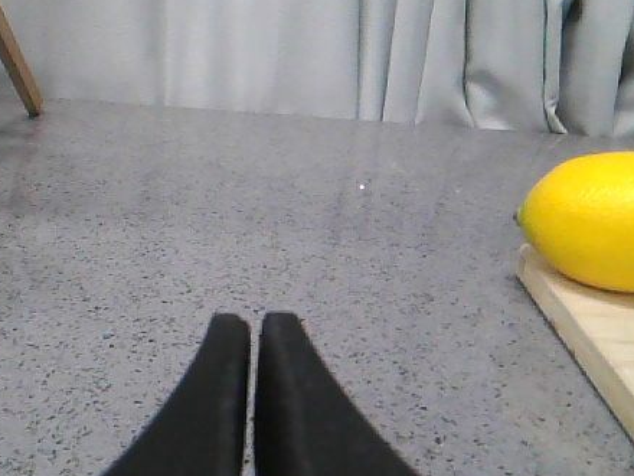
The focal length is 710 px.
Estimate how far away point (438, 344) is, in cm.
32.8
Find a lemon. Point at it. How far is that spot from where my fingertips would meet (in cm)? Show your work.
Where the fingertips would meet: pixel (253, 363), depth ≈ 11.6 cm
Lemon: pixel (618, 219), depth ≈ 32.1 cm
Ahead = object depth − fingertip depth = 32.1 − 11.6 = 20.5 cm
Right of the fingertips ≈ 16.3 cm
Down from the fingertips ≈ -0.7 cm
Total distance = √(ahead² + right² + down²) = √(20.5² + 16.3² + (-0.7)²) = 26.2 cm
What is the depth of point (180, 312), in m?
0.340
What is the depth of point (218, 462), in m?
0.073
